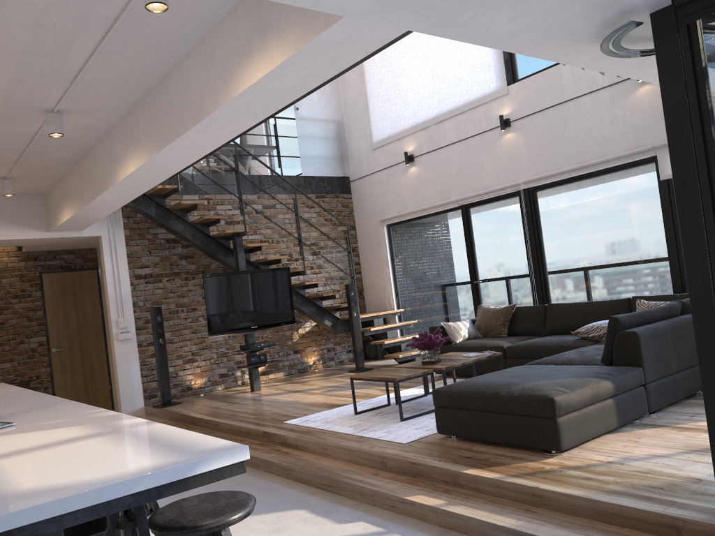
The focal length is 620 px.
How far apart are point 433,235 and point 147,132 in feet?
16.4

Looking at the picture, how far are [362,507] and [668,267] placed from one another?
423 centimetres

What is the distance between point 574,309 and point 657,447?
121 inches

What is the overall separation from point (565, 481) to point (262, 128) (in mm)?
7357

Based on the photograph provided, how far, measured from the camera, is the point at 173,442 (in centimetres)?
179

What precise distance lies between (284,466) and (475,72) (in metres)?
5.53

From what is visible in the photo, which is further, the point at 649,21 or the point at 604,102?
the point at 604,102

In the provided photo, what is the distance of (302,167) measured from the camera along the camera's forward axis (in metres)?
9.40

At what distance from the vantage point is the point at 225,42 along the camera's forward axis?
3423mm

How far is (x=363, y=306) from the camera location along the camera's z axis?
32.6 ft

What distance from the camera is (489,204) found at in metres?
7.91

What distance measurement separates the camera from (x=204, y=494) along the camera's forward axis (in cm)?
220

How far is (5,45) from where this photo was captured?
3.41 meters

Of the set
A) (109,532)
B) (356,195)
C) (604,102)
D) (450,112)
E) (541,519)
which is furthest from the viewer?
(356,195)

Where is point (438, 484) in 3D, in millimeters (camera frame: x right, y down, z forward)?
(474, 1208, 3608)

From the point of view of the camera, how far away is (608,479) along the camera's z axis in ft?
10.0

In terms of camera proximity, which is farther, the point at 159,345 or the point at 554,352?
the point at 159,345

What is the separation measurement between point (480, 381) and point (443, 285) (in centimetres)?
458

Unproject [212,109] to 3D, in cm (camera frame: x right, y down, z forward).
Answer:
(-85, -99, 362)

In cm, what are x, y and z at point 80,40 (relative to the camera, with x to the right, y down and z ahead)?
(-155, -133, 346)

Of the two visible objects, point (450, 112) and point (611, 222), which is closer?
point (611, 222)

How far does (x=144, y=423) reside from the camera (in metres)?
2.17

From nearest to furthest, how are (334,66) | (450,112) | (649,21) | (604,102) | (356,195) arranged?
(649,21)
(334,66)
(604,102)
(450,112)
(356,195)
